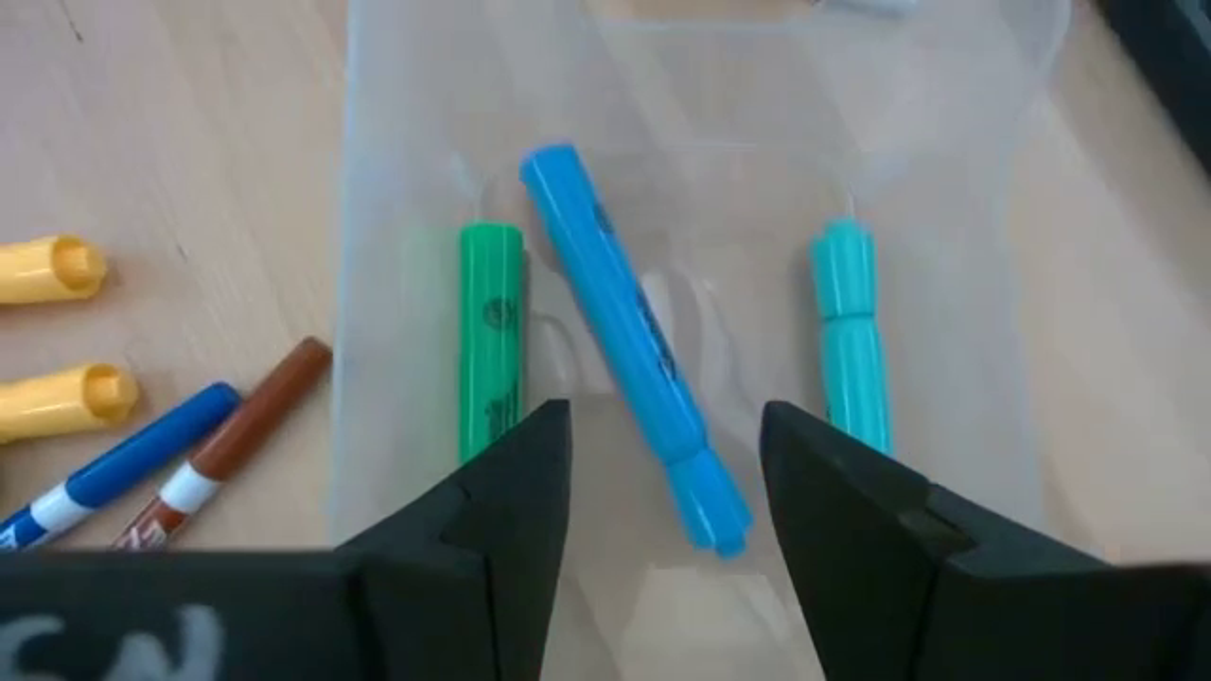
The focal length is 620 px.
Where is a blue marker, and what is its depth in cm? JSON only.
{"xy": [615, 331], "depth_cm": 16.0}
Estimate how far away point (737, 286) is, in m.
0.186
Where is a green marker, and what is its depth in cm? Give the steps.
Position in the image: (491, 341)
Opposite edges: (461, 343), (523, 343)
Span in the image = 523 − 461 = 62 px
Actual span ≈ 1.7 cm
Depth = focal length × actual span / span in the image = 620 × 1.7 / 62 = 17.0 cm
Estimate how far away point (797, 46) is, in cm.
20.3
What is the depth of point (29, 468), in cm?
17.0
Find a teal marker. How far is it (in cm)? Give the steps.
Position in the image: (854, 331)
Opposite edges: (820, 341), (878, 335)
Span in the image = √((878 − 820)² + (341 − 335)²) = 58 px
Actual span ≈ 1.5 cm
Depth = focal length × actual span / span in the image = 620 × 1.5 / 58 = 16.0 cm
